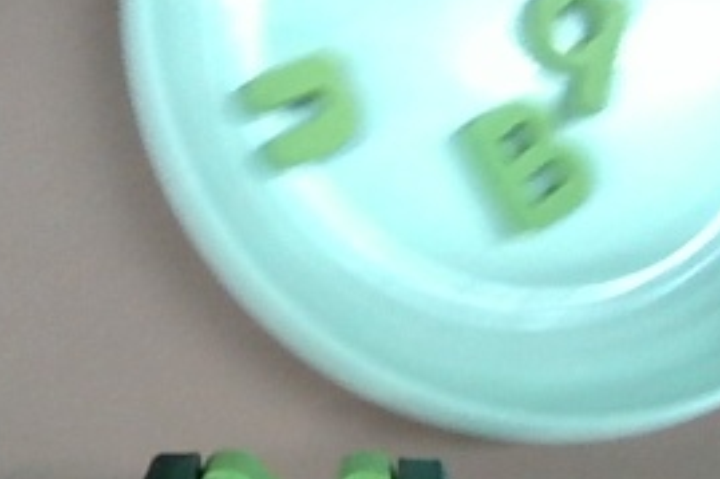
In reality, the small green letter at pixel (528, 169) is 0.022 m wide.
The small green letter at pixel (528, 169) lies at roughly 0.248 m from the camera.
